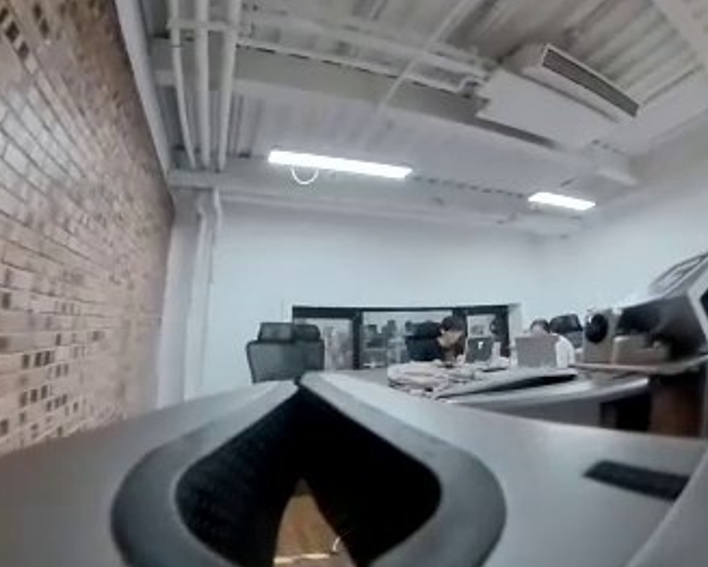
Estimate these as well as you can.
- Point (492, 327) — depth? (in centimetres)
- approximately 437.8 centimetres
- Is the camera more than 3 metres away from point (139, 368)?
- no
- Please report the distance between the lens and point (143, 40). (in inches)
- approximately 46.9 inches
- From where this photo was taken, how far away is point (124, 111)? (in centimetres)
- approximately 121.5 centimetres
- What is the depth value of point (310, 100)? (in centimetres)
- approximately 202.6 centimetres
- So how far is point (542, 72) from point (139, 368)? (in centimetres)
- approximately 350.7 centimetres
